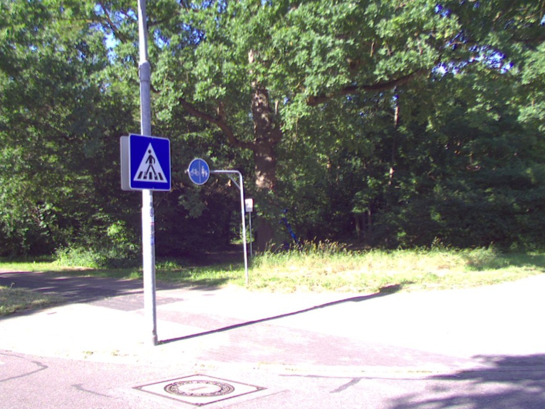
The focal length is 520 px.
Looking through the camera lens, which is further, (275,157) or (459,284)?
(275,157)

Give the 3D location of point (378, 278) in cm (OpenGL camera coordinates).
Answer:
(264, -185, -1388)

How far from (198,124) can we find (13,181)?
27.0 feet

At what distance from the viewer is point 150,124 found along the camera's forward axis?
865 inches

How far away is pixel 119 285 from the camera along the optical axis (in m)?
14.1

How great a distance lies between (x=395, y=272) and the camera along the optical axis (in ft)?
52.7

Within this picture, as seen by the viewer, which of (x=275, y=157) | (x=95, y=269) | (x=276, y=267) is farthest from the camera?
(x=275, y=157)

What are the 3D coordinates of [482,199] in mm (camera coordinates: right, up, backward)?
(10231, 216, -28087)

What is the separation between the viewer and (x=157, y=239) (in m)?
21.5

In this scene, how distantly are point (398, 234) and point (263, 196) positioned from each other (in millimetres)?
10007

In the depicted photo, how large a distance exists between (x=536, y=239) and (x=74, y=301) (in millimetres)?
22595

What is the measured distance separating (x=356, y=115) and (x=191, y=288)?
9.82 meters

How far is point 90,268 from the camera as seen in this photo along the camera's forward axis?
20.1 metres

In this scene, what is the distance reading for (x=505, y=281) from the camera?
46.2 feet

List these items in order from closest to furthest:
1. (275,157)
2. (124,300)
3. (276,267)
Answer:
(124,300) < (276,267) < (275,157)

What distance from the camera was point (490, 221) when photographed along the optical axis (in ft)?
87.1

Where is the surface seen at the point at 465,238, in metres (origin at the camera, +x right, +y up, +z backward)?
(8.94, -1.60, -26.57)

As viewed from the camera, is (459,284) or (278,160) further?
(278,160)

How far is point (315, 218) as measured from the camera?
137 ft

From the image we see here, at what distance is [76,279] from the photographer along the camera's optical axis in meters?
16.0

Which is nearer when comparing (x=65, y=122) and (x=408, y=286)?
(x=408, y=286)

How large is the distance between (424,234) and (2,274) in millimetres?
19334

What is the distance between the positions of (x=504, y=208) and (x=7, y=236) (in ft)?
80.5
